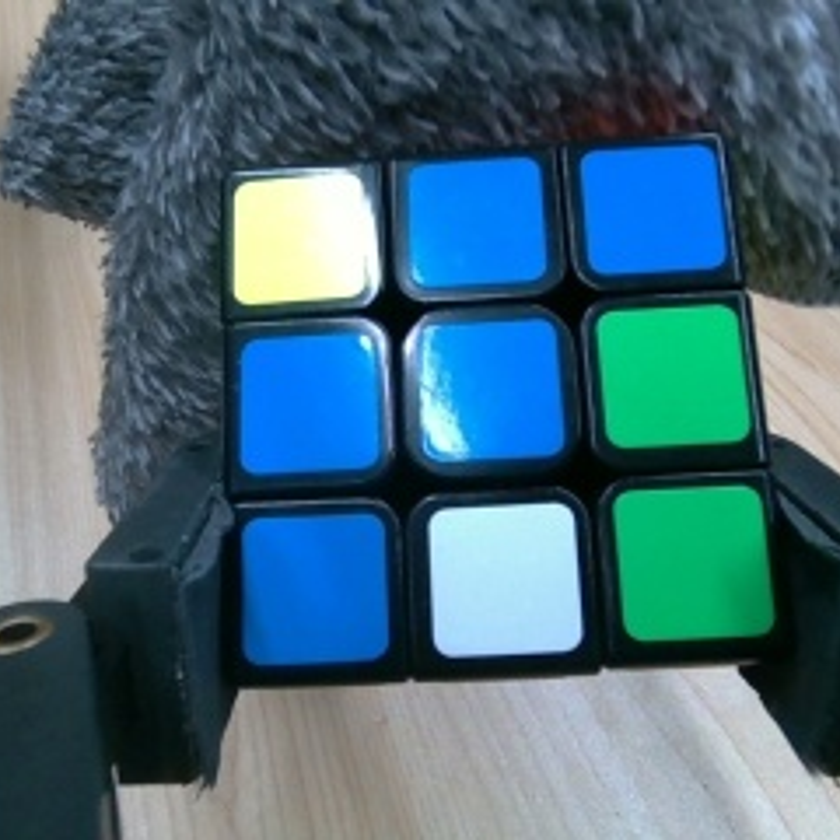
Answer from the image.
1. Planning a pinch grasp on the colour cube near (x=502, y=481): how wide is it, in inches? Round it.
2 inches
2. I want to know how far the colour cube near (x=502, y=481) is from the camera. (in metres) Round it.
0.08 metres
